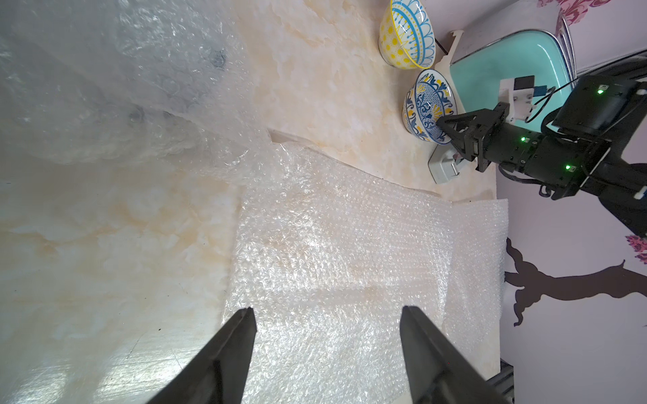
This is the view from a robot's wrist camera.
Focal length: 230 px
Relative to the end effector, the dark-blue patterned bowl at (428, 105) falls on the right.
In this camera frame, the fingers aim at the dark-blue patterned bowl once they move up.
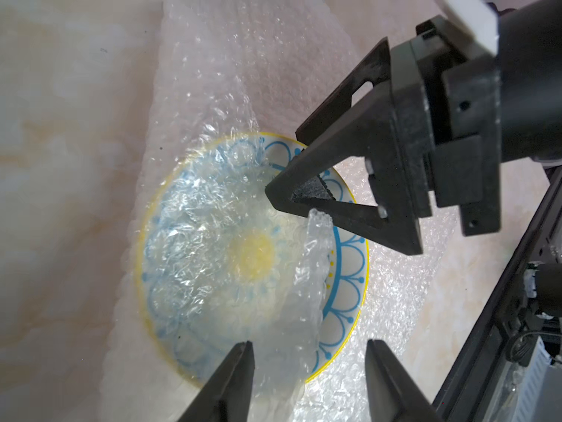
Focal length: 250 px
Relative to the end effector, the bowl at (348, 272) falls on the right.
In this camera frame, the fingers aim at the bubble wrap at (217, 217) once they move up.
